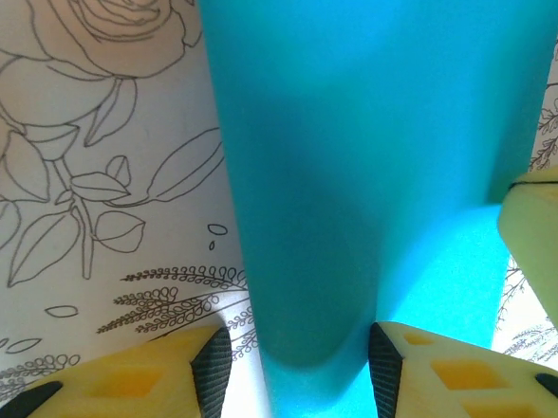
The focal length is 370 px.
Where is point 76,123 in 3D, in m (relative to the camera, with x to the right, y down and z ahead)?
(-0.034, -0.014, 0.063)

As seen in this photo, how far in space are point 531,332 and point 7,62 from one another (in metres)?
0.190

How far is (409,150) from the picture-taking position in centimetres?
8.6

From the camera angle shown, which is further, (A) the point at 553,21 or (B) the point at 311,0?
(A) the point at 553,21

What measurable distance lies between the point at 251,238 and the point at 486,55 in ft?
0.227

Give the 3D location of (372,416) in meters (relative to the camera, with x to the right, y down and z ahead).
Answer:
(0.032, 0.070, 0.124)

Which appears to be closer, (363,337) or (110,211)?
(110,211)

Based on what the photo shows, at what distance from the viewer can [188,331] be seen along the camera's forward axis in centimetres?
8.5

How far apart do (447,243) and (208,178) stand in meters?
0.071

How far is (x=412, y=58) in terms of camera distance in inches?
3.02

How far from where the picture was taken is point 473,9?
0.253 ft

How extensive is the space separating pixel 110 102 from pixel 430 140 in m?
0.070

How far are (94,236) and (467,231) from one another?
0.097m

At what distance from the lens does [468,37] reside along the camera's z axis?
80 mm

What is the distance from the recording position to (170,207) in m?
0.074

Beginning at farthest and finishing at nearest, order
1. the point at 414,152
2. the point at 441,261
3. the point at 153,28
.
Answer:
1. the point at 441,261
2. the point at 414,152
3. the point at 153,28

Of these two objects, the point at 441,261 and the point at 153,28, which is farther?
the point at 441,261

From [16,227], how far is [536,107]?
126mm

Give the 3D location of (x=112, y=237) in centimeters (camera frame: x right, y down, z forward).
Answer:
(-3.2, 0.6, 7.3)

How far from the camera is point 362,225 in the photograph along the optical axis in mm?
90

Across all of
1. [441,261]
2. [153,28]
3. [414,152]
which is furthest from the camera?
[441,261]

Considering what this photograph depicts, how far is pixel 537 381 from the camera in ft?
0.197

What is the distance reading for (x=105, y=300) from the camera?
3.06 inches
